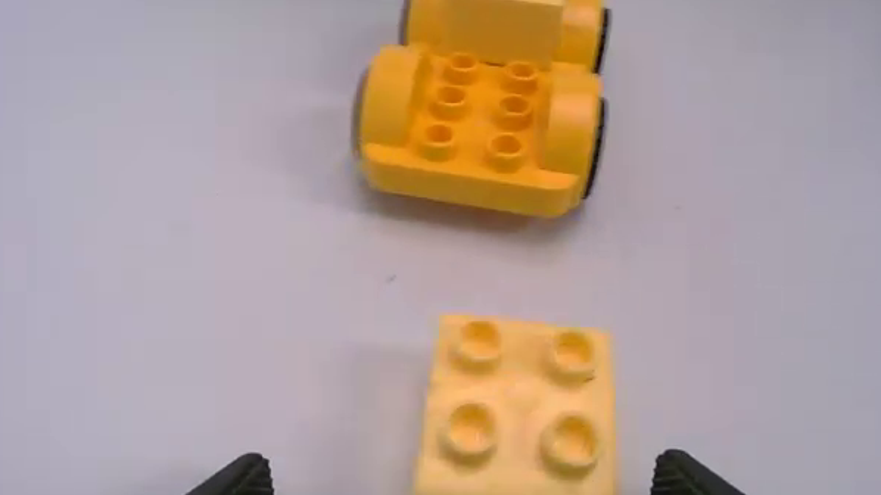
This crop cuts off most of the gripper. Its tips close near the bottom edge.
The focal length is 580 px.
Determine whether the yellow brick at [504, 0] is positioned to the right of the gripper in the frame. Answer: yes
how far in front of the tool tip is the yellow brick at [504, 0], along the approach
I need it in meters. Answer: The yellow brick at [504, 0]: 0.096 meters.
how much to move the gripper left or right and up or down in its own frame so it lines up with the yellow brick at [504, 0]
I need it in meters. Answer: The gripper should go 0.010 meters to the right and 0.071 meters up.
